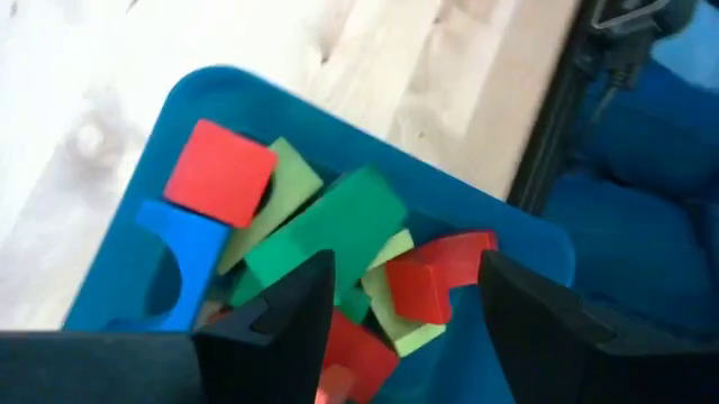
Between pixel [215, 88] and pixel [328, 58], the one lying at greater depth is pixel [328, 58].
Pixel [393, 24] is farther from the camera than pixel [178, 213] by 89 mm.
The distance from the camera to pixel [136, 235] comes out to 123 mm.
Measured from the camera, pixel [465, 135] is 228 mm away.
The z-distance from the camera to pixel [589, 202] is 583 mm.
Taking depth into account, pixel [589, 202] and pixel [465, 135] are 468 mm apart.
